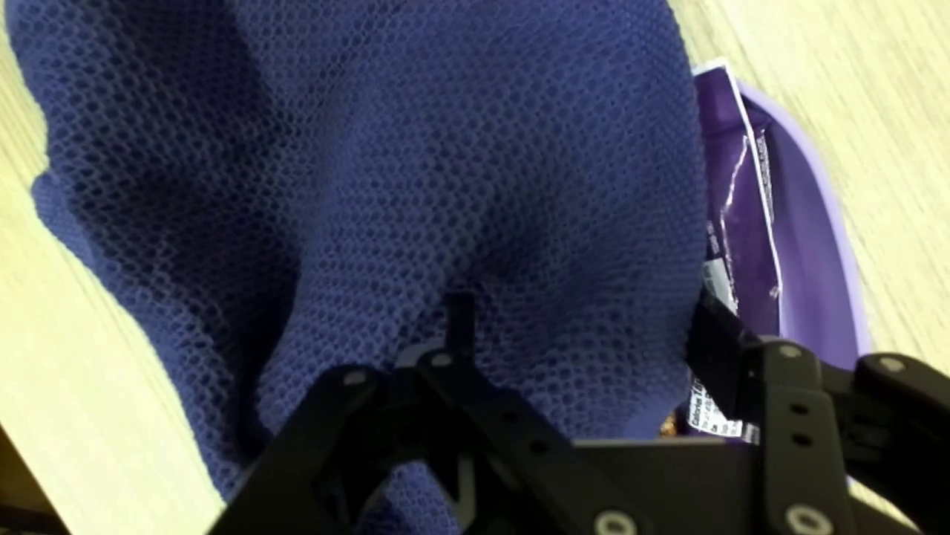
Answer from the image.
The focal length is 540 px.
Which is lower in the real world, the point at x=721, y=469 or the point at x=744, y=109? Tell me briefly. It's the point at x=744, y=109.
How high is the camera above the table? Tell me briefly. The camera is at 22.0 centimeters.
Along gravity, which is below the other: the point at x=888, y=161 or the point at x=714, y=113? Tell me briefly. It's the point at x=888, y=161.
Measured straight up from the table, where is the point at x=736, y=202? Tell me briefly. It's 3.9 centimeters up.
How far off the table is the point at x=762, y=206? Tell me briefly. Its height is 3.9 centimeters.
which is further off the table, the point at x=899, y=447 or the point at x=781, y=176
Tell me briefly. The point at x=899, y=447 is higher.
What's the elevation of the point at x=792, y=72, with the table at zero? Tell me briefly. Its height is 0.0 centimeters.
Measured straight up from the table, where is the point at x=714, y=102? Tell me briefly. It's 3.5 centimeters up.
